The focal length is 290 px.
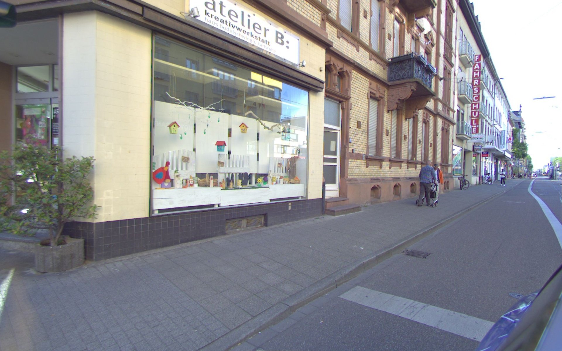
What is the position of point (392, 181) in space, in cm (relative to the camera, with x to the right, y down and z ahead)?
(476, 39, 1198)

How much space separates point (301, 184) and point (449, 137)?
16447mm

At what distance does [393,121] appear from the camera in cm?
1214

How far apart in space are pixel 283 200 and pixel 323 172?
1874 mm

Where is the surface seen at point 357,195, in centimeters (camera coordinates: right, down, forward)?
(266, 74, 965)

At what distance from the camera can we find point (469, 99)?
75.0 ft

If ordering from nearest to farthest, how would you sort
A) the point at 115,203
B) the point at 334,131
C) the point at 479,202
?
the point at 115,203, the point at 334,131, the point at 479,202

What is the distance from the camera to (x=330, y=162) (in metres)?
9.14

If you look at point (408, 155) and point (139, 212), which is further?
point (408, 155)

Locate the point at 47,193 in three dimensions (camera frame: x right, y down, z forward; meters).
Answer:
(-2.79, 0.25, 3.53)

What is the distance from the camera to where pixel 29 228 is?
365 centimetres

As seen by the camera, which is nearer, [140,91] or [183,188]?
[140,91]

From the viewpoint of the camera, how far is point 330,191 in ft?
30.0

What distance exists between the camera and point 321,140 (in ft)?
25.7

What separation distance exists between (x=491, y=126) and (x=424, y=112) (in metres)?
27.8

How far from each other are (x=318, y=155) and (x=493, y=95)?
130 feet

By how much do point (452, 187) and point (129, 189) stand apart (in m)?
20.6

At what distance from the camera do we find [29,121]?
231 inches

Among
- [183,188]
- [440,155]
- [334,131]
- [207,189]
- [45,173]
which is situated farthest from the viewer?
[440,155]

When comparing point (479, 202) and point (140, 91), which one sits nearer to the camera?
point (140, 91)

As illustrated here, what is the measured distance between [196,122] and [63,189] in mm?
2731

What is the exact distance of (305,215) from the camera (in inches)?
289

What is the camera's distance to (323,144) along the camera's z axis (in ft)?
26.8
